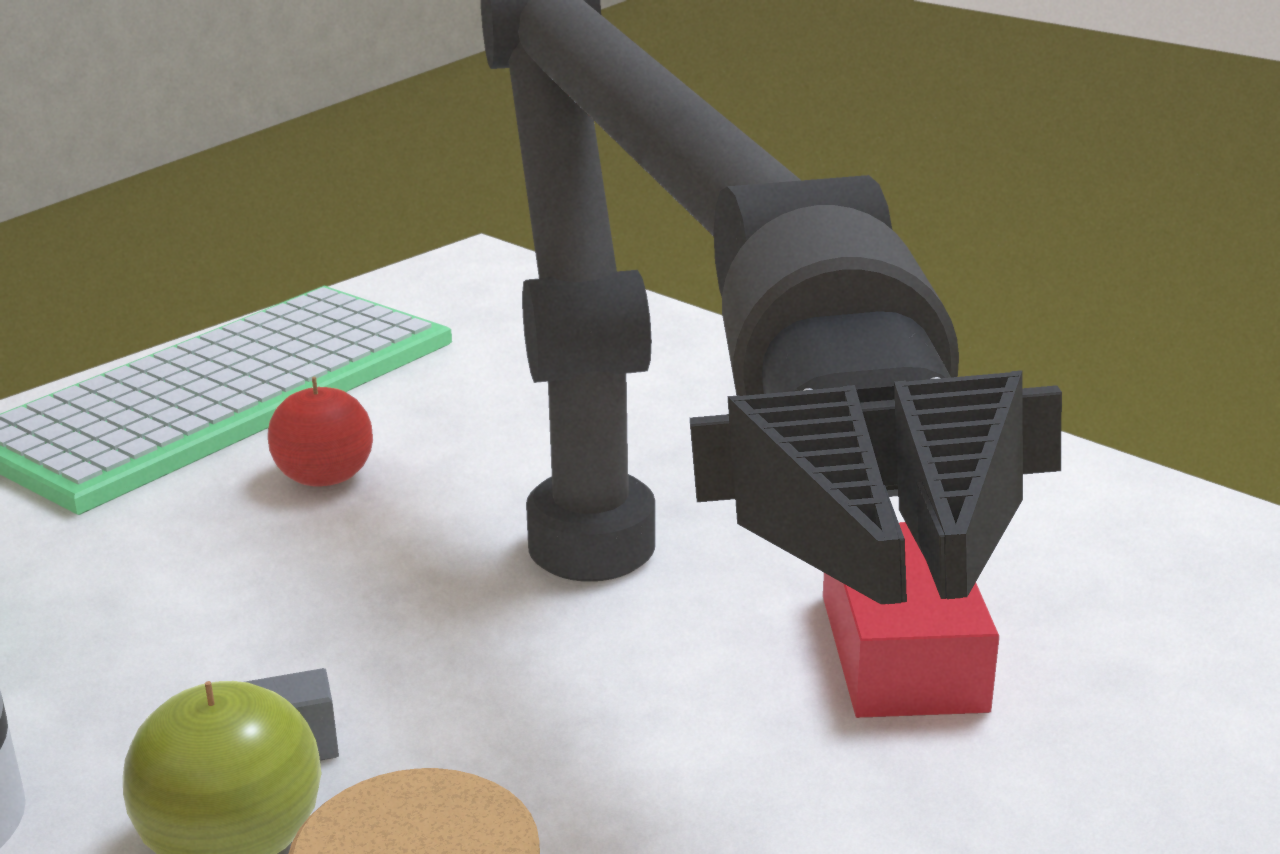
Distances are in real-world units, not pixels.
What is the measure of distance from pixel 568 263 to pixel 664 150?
0.417 ft

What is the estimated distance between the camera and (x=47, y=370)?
2909 millimetres

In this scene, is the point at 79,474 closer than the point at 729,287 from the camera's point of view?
No

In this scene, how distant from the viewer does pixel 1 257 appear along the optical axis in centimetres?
343.1

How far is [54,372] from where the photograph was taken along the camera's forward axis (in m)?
2.90

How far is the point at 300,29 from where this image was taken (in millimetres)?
4310

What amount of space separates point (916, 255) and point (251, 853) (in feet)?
9.54

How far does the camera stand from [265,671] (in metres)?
0.77

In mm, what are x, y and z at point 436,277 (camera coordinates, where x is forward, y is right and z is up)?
(1224, -156, 115)

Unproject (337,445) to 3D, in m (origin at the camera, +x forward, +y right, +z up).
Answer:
(0.901, -0.171, -0.010)

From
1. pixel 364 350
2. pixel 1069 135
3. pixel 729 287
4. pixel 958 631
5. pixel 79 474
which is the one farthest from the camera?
pixel 1069 135

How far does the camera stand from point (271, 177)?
3.90 metres

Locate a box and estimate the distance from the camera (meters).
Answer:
[914, 646], 0.713 meters

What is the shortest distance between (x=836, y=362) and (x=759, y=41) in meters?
4.83

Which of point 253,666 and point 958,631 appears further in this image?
point 253,666

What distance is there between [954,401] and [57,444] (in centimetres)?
68.5

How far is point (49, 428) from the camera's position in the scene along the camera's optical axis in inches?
37.95

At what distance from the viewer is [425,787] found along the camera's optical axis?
47.7 centimetres
